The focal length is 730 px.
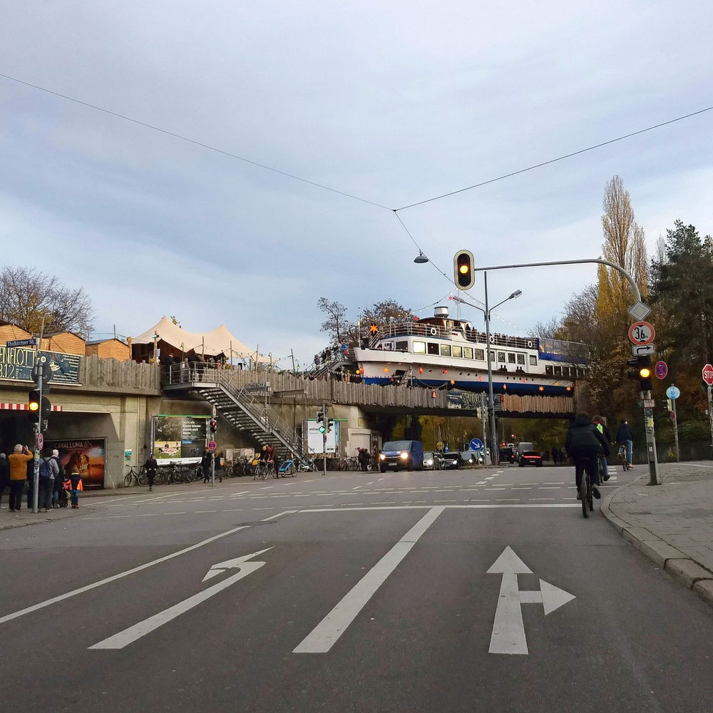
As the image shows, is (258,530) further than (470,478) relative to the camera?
No

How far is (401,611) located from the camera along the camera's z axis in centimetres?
612

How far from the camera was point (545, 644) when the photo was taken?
16.7ft

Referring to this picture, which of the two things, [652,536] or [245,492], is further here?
[245,492]

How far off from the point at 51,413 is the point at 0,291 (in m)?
16.2

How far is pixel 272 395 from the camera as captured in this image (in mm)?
44469

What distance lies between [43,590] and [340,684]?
498 centimetres

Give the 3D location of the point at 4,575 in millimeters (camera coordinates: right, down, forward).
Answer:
(-4448, 2763, 9250)

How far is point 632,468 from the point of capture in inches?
1145

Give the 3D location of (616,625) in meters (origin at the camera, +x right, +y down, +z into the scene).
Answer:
(1.98, 2.05, 5.57)

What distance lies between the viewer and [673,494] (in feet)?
49.0

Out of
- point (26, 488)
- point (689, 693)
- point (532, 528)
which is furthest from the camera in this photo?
point (26, 488)

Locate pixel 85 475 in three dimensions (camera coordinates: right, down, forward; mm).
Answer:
(-13175, 5765, 35531)

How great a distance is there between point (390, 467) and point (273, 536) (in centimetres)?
2995

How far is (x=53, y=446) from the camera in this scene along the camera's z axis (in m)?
36.5

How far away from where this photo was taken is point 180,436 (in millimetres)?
37844

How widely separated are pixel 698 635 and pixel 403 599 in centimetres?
241

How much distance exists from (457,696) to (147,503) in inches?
812

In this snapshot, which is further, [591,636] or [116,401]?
[116,401]

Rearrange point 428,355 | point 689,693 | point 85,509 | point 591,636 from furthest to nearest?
point 428,355
point 85,509
point 591,636
point 689,693

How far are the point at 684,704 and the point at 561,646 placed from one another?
1.16m

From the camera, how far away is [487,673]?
4473 mm

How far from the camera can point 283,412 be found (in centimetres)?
4556
